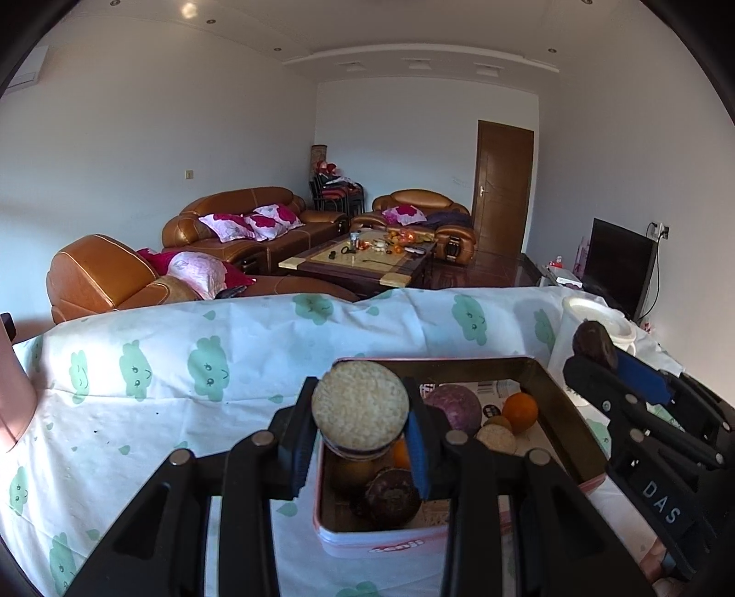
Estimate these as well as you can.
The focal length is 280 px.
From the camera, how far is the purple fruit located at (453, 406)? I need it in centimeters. about 18.5 centimeters
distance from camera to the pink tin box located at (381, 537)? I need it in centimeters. about 10.4 centimeters
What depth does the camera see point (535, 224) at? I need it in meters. about 3.421 meters
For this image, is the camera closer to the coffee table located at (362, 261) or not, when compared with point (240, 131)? yes
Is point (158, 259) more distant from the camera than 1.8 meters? no
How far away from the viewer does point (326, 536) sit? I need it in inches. about 4.1 inches
